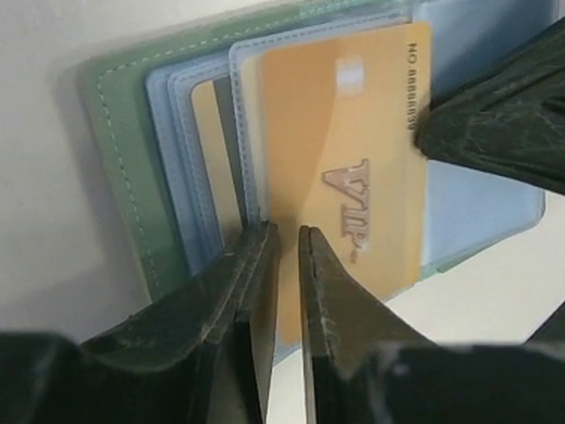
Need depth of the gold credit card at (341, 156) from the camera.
6.2 inches

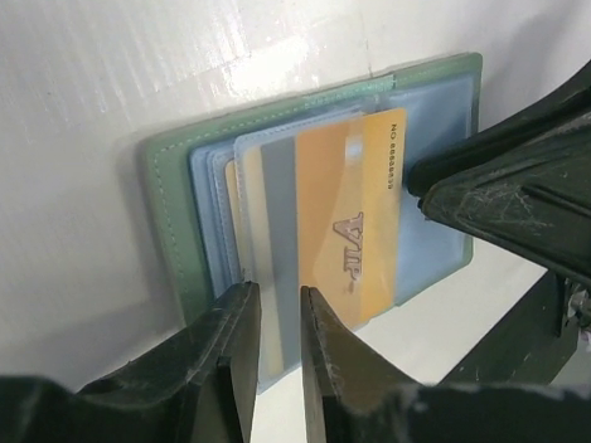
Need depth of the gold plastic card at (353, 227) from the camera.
7.2 inches

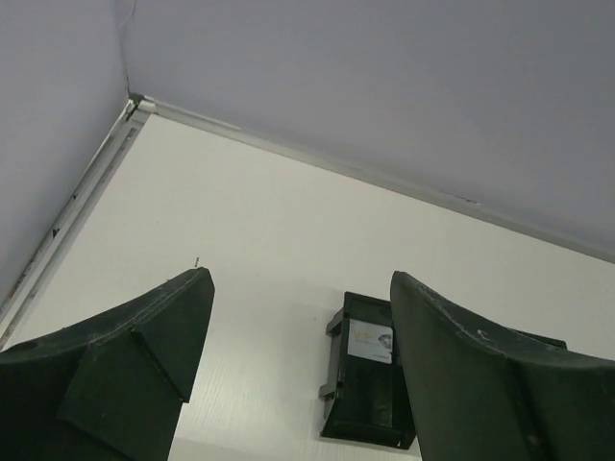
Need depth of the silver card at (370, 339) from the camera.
22.4 inches

